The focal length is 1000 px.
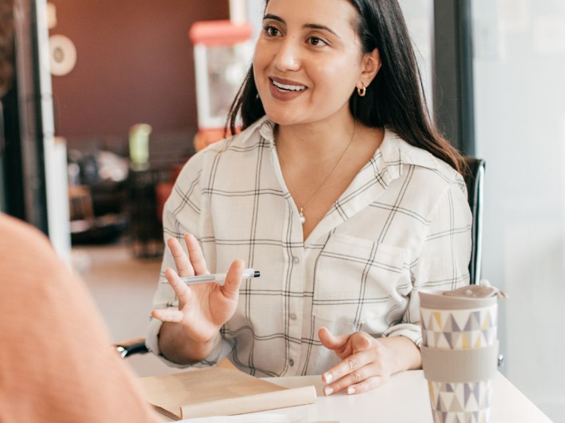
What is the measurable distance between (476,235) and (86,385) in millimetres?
1299

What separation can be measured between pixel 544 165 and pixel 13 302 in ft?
5.73

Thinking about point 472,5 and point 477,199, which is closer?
point 477,199

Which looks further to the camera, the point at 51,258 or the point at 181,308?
the point at 181,308

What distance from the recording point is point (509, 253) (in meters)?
2.63

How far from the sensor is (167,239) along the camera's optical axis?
71.6 inches

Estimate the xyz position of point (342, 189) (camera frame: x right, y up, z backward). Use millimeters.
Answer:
(112, 42, -1922)

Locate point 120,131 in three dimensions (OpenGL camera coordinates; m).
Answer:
(-2.16, 1.07, -13.17)

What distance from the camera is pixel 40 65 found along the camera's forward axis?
522 centimetres

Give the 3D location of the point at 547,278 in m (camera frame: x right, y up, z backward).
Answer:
(0.59, -0.15, -2.32)

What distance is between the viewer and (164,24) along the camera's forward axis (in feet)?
43.2

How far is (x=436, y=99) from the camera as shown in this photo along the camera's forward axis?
118 inches

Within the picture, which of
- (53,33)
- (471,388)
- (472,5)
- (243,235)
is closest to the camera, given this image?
(471,388)

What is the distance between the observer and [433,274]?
1869 millimetres

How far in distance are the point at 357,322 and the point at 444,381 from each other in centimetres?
55

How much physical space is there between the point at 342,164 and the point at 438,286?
304 millimetres

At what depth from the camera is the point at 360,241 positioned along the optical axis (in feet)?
6.06

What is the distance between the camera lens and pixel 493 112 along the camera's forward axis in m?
2.71

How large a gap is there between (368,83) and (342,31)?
13 centimetres

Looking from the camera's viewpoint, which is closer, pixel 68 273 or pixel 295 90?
pixel 68 273

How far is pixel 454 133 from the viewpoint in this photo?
2992 mm

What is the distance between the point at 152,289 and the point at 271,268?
5.12m

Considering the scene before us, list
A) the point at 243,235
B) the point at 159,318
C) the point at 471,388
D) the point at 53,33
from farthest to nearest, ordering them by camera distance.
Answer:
1. the point at 53,33
2. the point at 243,235
3. the point at 159,318
4. the point at 471,388
